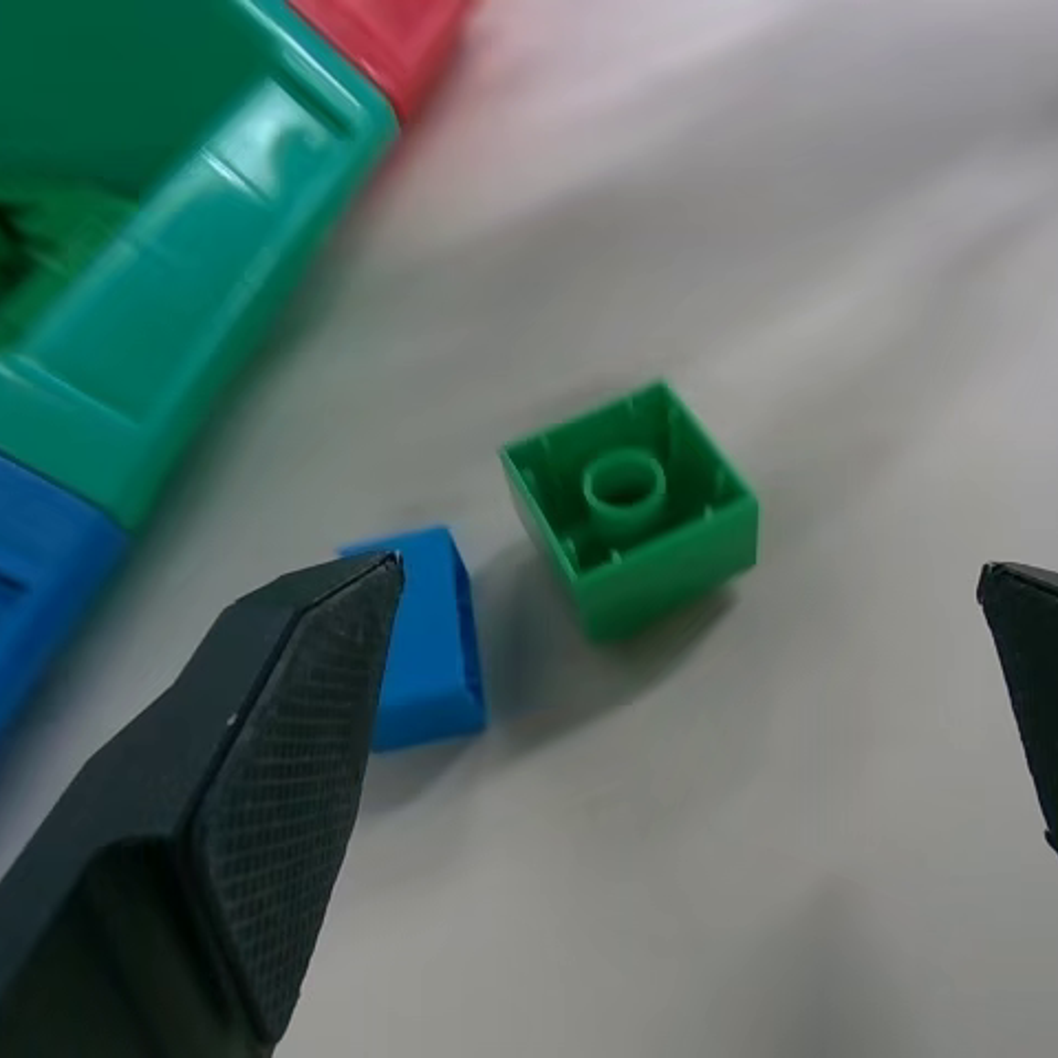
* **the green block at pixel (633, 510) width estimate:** 3 cm.
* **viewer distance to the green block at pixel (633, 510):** 15 cm.
